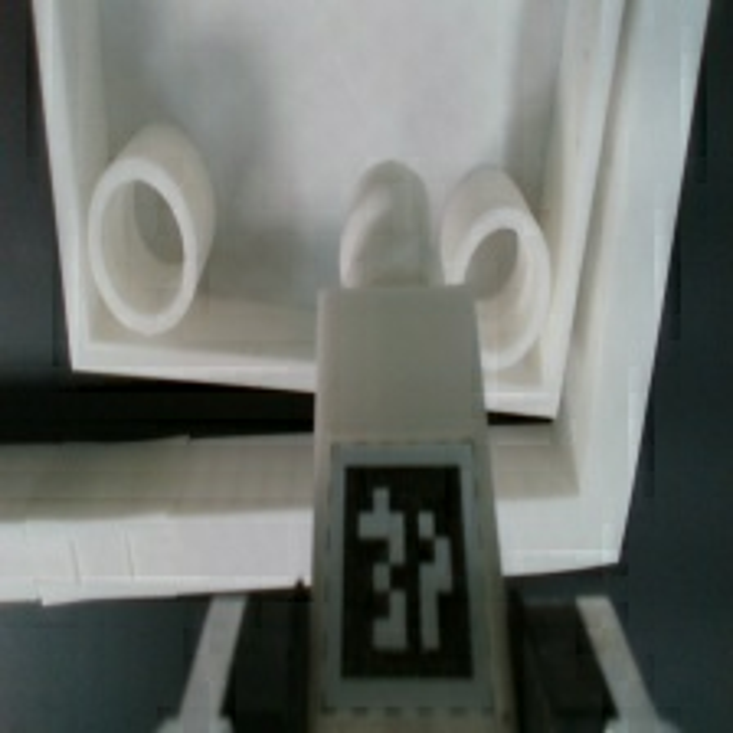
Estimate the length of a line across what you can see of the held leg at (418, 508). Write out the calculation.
True size ≈ 2.9 cm
Edges: (315, 508), (492, 508)
Apparent size = 492 − 315 = 177 px
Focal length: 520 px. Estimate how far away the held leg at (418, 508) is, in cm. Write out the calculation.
Depth = focal length × true size ÷ apparent size = 520 × 2.9 ÷ 177 = 8.5 cm
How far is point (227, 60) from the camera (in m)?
0.173
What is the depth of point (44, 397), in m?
0.208
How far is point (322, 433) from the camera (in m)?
0.091
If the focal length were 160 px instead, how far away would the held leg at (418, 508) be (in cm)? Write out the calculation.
Depth = focal length × true size ÷ apparent size = 160 × 2.9 ÷ 177 = 2.6 cm
